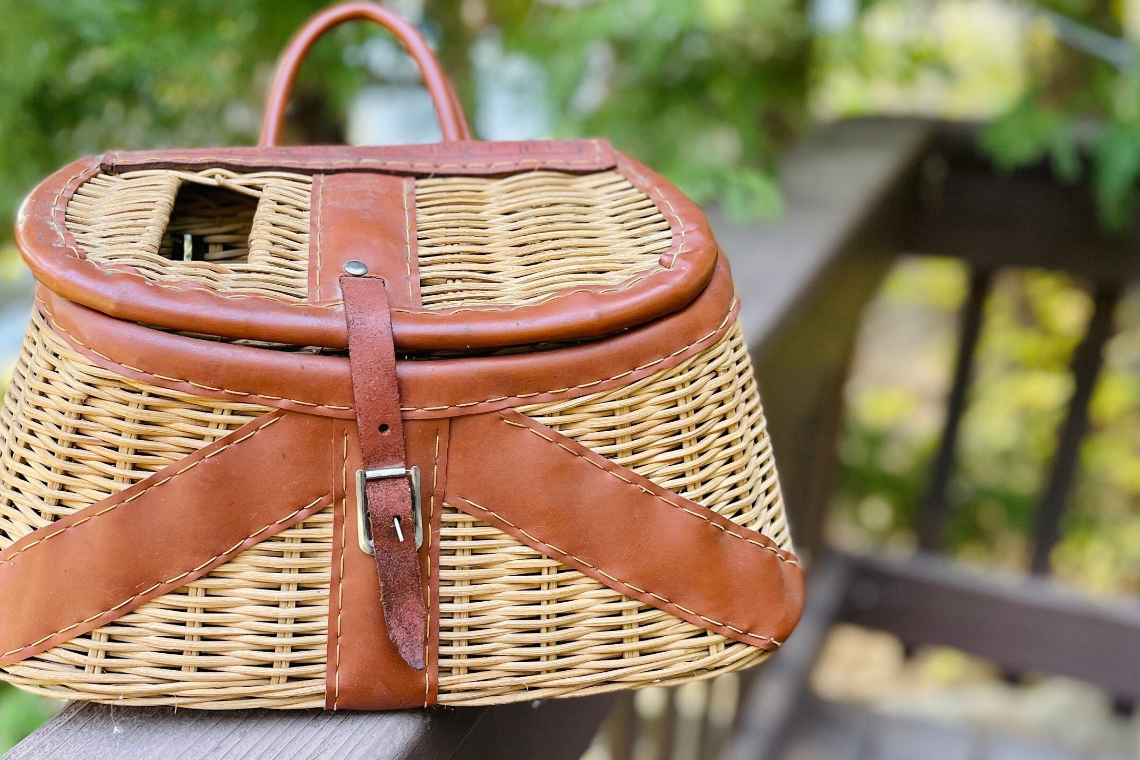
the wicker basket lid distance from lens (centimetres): 63
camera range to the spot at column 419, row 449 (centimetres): 58
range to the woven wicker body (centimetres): 59
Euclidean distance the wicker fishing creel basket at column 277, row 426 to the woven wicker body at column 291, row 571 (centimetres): 6
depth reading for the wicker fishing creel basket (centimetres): 57
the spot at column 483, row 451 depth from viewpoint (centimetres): 59
